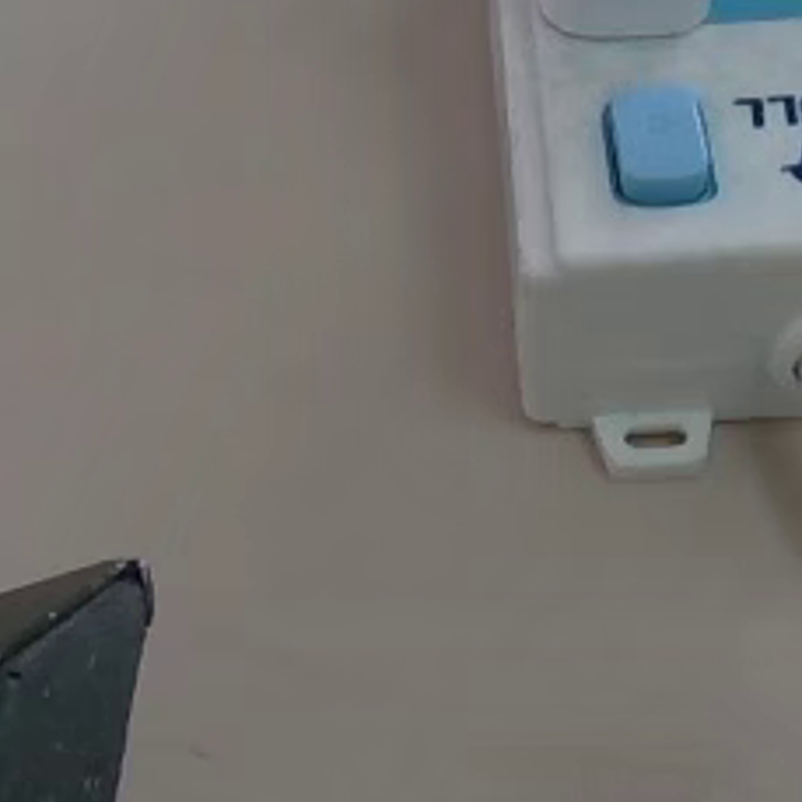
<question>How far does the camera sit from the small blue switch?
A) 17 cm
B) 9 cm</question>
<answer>A)</answer>
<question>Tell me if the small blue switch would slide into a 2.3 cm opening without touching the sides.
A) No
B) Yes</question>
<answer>B)</answer>
